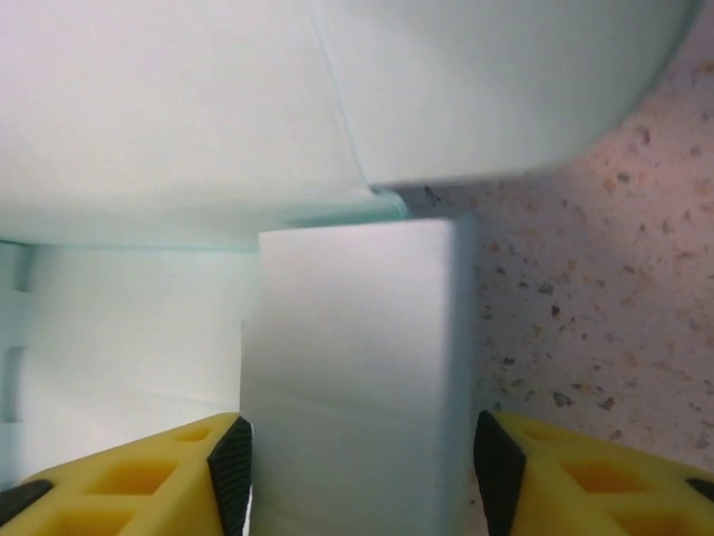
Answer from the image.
Point (444, 499) sits 7.4 centimeters from the camera.
The z-distance from the camera to point (523, 460) is 6.9 centimeters.
Measured in 3D, the distance from point (57, 410) to point (326, 467) is 11.4 centimeters.
